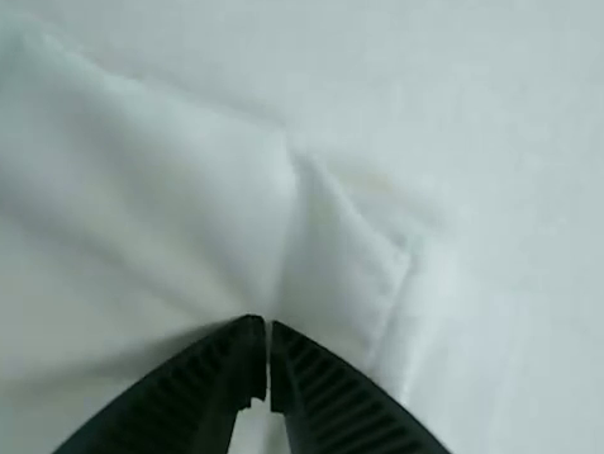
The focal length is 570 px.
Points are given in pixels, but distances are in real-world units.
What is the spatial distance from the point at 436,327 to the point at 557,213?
0.131 ft

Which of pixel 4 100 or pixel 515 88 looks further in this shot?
pixel 515 88

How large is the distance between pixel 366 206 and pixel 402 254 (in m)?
0.014

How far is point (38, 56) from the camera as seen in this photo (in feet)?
0.352

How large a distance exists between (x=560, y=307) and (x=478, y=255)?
1.05 inches

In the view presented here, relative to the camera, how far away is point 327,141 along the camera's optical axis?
0.398 ft

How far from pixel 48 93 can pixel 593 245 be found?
12.6 cm

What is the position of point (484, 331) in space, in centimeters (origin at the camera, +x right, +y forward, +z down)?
(4.3, 13.5, 2.5)

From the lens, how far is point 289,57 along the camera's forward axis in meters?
0.118

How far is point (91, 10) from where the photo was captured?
10.8 centimetres

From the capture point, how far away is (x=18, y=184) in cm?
10.8

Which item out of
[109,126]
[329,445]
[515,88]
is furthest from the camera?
[515,88]

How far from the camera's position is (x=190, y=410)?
97mm

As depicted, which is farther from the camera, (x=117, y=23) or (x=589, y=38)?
(x=589, y=38)

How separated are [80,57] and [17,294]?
47 mm

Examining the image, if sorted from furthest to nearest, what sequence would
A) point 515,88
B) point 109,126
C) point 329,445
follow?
1. point 515,88
2. point 109,126
3. point 329,445

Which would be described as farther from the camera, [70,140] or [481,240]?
[481,240]

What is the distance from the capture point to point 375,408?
99 mm

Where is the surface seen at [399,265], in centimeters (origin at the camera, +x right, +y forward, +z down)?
(2.2, 12.8, 0.9)

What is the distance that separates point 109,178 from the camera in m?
0.112

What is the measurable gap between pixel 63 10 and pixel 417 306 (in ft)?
0.308

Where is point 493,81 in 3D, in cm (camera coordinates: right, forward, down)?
(4.3, 12.9, -3.2)

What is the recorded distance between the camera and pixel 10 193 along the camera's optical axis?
108mm
